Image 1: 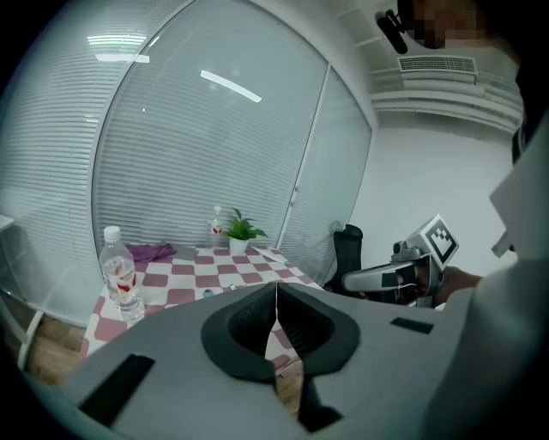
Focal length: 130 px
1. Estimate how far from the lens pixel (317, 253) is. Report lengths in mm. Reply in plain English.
Pixel (317, 253) lies at roughly 1371 mm from the camera.
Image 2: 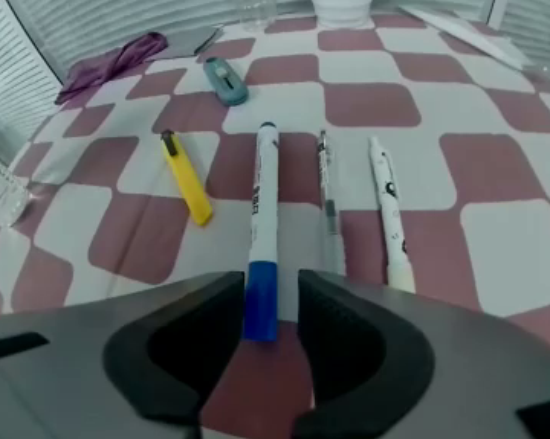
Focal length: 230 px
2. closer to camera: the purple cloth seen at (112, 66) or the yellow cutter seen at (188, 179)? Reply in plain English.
The purple cloth seen at (112, 66) and the yellow cutter seen at (188, 179) differ in depth, and the closer of them is the yellow cutter.
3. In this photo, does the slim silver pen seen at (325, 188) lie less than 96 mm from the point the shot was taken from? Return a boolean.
false
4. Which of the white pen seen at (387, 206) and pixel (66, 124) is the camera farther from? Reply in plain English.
Out of the white pen seen at (387, 206) and pixel (66, 124), the one further from the camera is pixel (66, 124).
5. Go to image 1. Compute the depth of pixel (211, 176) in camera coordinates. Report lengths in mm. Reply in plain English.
The estimated depth of pixel (211, 176) from the camera is 585 mm.
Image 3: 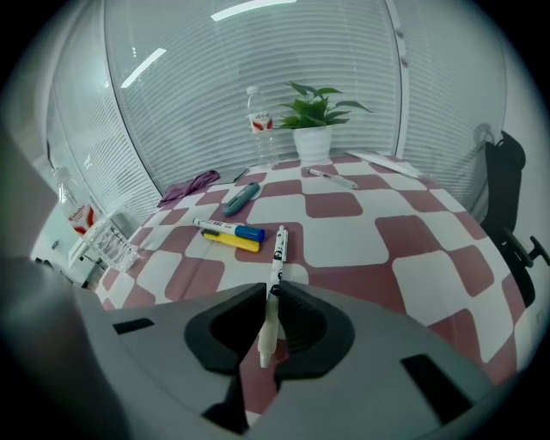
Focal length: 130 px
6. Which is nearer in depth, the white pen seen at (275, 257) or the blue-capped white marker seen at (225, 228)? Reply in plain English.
Of the white pen seen at (275, 257) and the blue-capped white marker seen at (225, 228), nearest the camera position is the white pen.
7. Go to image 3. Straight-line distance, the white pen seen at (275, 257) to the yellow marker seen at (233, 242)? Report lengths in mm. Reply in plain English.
The straight-line distance between the white pen seen at (275, 257) and the yellow marker seen at (233, 242) is 63 mm.
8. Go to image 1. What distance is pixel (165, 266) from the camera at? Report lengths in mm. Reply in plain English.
The camera sees pixel (165, 266) at a depth of 388 mm.
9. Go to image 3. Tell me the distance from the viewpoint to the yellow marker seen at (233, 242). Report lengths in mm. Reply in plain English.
The yellow marker seen at (233, 242) is at a depth of 165 mm.
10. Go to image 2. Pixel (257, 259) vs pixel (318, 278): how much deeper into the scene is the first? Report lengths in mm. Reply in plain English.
Subtracting the depth of pixel (318, 278) from that of pixel (257, 259) gives 23 mm.
